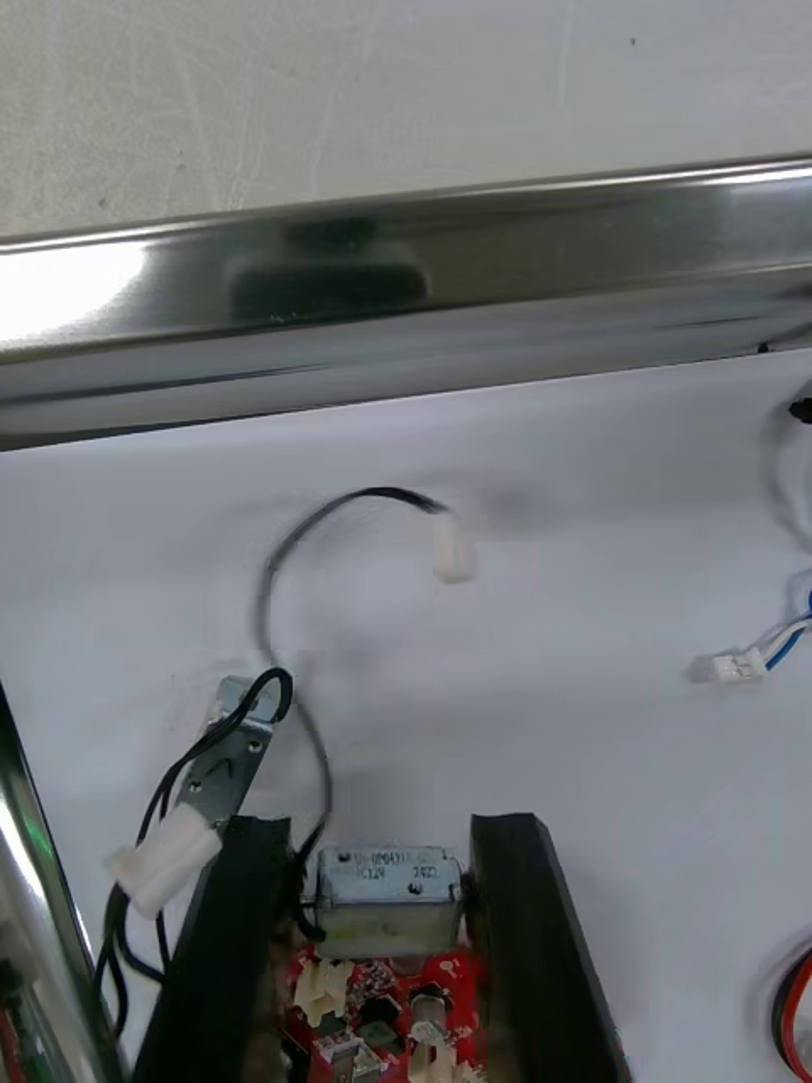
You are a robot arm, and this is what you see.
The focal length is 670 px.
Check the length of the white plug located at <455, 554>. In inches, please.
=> 0.5 in
